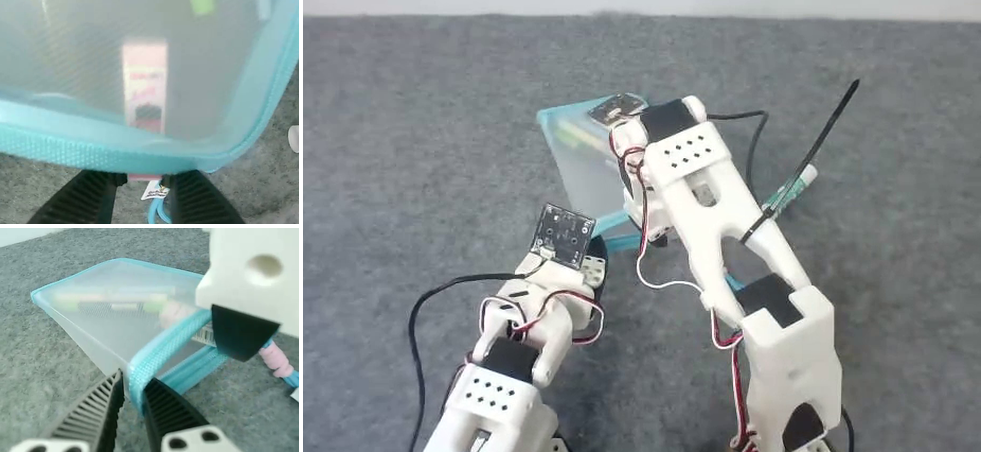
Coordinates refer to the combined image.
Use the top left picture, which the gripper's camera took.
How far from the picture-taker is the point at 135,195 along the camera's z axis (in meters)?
0.23

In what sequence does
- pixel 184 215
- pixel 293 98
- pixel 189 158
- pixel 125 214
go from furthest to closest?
pixel 125 214, pixel 293 98, pixel 189 158, pixel 184 215

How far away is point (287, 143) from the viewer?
195 millimetres

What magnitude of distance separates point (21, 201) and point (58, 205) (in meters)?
0.18

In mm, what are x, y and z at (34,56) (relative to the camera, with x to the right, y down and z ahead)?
(-69, -33, 148)

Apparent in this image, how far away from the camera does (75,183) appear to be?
97 millimetres

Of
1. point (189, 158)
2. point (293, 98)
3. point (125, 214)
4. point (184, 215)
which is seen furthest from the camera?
point (125, 214)

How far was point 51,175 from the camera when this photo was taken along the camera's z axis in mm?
214

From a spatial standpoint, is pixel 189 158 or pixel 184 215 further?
pixel 189 158

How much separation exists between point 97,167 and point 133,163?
0.048 ft

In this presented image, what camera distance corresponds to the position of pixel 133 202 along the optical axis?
0.23 metres

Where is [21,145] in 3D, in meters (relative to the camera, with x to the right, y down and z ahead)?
(-0.048, 0.013, 0.092)

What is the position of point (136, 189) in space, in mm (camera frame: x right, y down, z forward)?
(-11, 69, 221)

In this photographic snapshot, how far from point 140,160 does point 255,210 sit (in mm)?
179

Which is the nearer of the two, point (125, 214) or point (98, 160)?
point (98, 160)

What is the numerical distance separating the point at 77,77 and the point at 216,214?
0.11 meters

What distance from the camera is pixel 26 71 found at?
15.1 cm

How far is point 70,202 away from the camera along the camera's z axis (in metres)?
0.09

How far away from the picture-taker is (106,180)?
0.10 m

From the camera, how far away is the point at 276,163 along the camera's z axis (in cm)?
20.5
